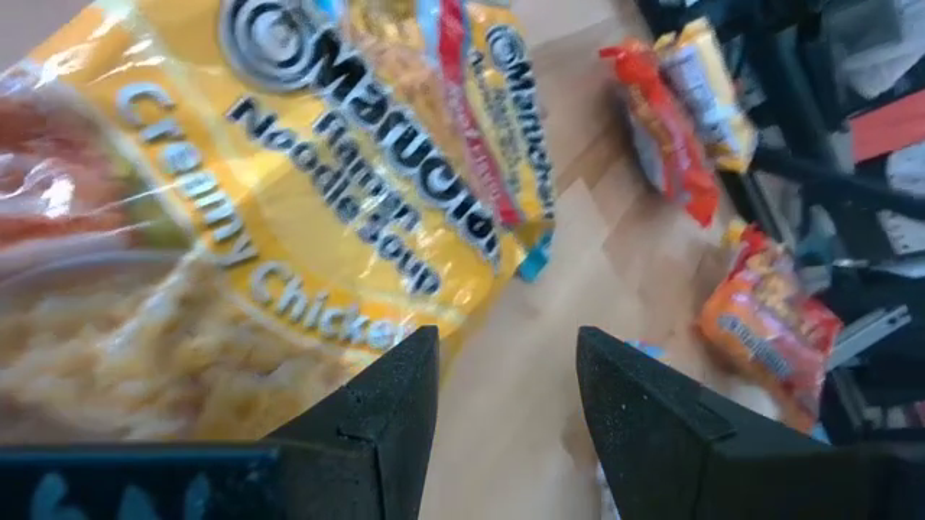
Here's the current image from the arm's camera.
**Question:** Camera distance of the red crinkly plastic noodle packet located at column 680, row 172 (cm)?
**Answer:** Somewhere near 33.0 cm.

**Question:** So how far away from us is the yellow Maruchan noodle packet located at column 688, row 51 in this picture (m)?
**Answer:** Estimated at 0.348 m.

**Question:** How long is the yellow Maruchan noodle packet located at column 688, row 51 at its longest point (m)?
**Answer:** Around 0.117 m long.

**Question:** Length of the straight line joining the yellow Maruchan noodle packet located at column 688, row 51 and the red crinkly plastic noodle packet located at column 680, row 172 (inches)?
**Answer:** ~3.9 in

